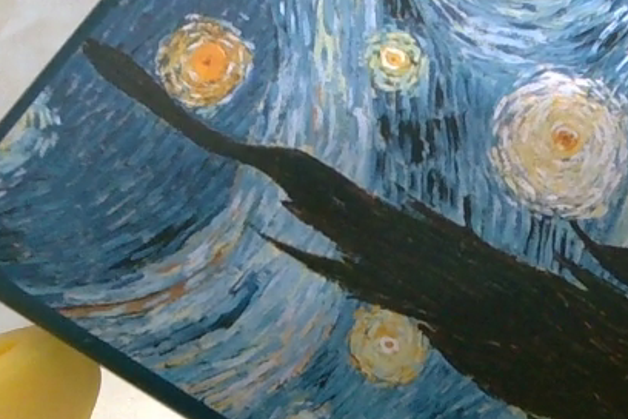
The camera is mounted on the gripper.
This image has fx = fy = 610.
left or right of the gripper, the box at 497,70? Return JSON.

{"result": "right"}

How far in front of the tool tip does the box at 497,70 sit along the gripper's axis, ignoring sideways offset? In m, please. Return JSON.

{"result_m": 0.017}

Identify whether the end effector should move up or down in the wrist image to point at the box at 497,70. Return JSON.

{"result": "up"}

